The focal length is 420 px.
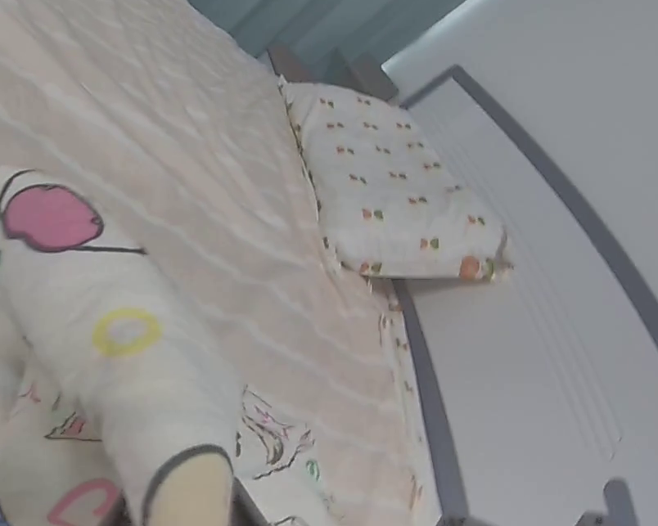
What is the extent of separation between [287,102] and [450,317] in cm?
68.0

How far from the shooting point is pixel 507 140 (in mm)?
1074

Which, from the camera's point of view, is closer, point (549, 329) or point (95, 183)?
point (95, 183)

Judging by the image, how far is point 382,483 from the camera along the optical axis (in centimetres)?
54.7

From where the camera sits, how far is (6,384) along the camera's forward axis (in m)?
0.208

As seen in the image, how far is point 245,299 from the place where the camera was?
0.482 metres

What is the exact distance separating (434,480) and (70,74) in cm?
83.8

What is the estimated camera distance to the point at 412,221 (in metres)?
0.852

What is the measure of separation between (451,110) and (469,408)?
0.834 m

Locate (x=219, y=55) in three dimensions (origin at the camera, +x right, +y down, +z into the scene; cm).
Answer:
(-23.4, -49.5, 91.9)

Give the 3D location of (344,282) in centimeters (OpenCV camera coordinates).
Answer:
(2.8, 3.4, 76.4)

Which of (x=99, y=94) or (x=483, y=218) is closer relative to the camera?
(x=99, y=94)

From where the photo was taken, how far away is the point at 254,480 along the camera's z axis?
218mm

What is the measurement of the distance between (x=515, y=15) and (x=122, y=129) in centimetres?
138.0

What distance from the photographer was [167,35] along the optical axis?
0.738 m

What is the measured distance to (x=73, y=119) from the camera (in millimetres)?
376

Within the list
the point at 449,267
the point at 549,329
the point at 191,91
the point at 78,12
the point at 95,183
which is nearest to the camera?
the point at 95,183

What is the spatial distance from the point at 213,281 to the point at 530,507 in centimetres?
63.0

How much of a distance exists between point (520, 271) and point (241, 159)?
604 millimetres

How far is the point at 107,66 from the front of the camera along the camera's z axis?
1.617 ft

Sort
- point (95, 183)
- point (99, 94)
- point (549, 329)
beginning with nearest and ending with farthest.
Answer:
1. point (95, 183)
2. point (99, 94)
3. point (549, 329)

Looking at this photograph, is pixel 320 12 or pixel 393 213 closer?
pixel 393 213

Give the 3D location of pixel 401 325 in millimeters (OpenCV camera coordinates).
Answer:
(157, 133, 936)
